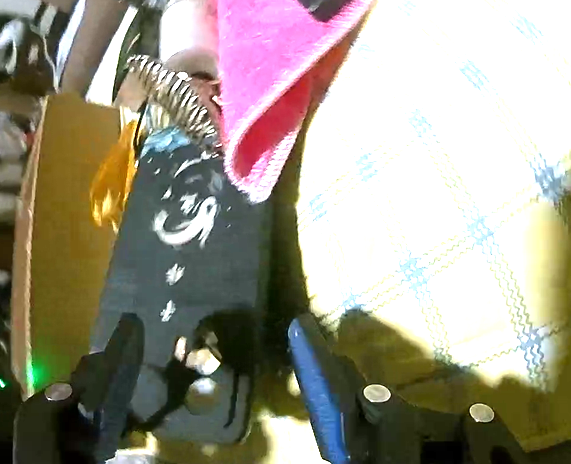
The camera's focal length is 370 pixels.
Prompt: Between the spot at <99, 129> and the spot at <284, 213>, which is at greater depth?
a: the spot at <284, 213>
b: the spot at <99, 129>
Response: b

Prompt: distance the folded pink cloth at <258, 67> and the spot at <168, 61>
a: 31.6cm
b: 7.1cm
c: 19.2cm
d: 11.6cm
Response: b

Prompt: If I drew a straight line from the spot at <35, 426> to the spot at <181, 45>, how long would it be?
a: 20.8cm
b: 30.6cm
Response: a

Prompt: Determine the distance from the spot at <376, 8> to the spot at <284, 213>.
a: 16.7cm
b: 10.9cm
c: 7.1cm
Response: b

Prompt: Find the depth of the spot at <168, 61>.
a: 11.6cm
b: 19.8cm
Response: b

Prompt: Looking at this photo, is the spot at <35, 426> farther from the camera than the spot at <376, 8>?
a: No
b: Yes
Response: a

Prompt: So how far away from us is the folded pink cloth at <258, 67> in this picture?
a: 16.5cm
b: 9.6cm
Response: a

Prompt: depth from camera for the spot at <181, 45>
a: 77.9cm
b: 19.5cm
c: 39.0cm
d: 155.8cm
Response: b

